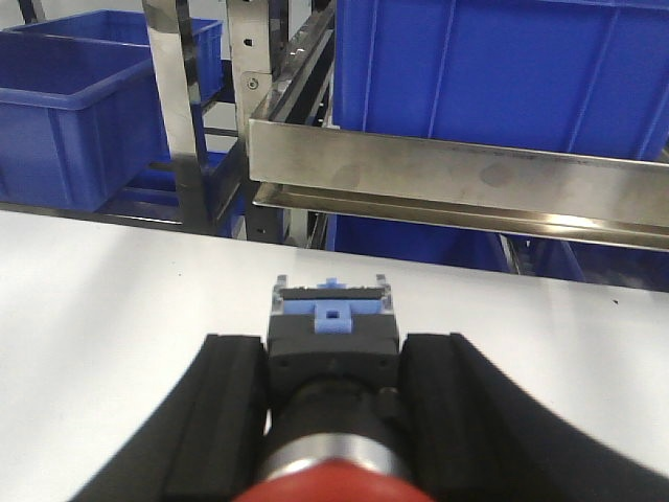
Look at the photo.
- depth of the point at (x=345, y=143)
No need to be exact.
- about 21 inches
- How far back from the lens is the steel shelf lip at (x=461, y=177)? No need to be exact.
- about 21 inches
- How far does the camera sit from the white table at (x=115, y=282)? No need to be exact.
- about 23 inches
